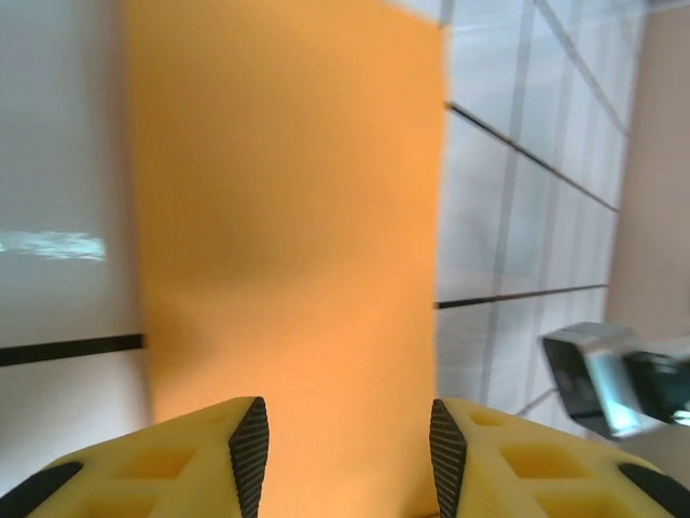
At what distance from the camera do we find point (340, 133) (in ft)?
0.50

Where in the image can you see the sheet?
(291, 216)

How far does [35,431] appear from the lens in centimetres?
9.2

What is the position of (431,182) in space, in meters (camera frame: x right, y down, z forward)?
(0.042, -0.037, 0.202)

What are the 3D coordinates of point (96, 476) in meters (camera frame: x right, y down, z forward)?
(-0.036, 0.031, 0.061)

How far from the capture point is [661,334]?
1.819 feet

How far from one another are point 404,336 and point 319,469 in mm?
69

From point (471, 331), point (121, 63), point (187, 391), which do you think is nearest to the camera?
point (121, 63)

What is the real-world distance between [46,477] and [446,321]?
198 mm

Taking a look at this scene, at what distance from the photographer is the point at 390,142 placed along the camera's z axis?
17.6 centimetres

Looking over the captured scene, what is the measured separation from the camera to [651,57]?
1.873 ft

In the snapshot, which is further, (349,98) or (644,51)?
(644,51)

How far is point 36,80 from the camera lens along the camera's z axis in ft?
0.28

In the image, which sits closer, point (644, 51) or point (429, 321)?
point (429, 321)

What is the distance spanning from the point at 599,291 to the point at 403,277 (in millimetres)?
473

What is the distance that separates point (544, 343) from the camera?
0.20 metres

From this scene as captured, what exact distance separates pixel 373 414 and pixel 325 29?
154 mm

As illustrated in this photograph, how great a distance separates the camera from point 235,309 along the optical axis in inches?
5.04
